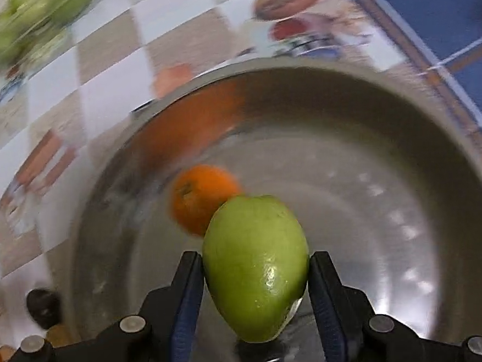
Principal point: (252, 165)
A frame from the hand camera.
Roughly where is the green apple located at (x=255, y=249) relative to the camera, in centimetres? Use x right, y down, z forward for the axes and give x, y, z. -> 0.1, 2.4, 10.6
